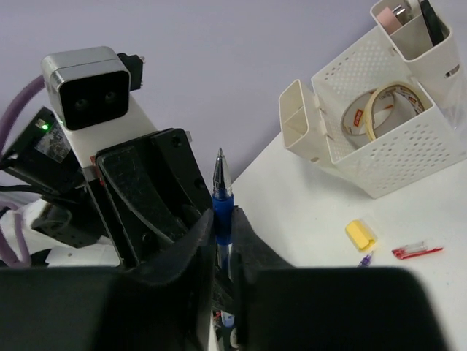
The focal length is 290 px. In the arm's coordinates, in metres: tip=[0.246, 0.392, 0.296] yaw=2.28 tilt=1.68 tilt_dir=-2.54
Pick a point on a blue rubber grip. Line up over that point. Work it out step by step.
Blue rubber grip: pixel (222, 208)
Going straight down, the gripper lands at: (432, 345)
Error right in the image ≈ 0.007 m (measured in the arm's xy plane; from this camera angle, the point appears left of the landing spot)
Error up in the image ≈ -0.005 m (measured in the arm's xy plane; from this camera angle, the point appears above the landing spot)
Image right, in the arm's axes = (cos(yaw), sin(yaw)) = (cos(2.28), sin(2.28)) = (-0.651, 0.759)
Image up, in the arm's axes = (-sin(yaw), cos(yaw)) = (-0.759, -0.651)
Move = error right × image right + error up × image up = 0.007 × (-0.651, 0.759) + (-0.005) × (-0.759, -0.651) = (-0.001, 0.009) m
Target = tip + move = (0.246, 0.392) + (-0.001, 0.009) = (0.245, 0.401) m
Distance to move = √((-0.001)² + 0.009²) = 0.009 m
Lined up already (within 0.02 m)? 0.009 < 0.02, so yes
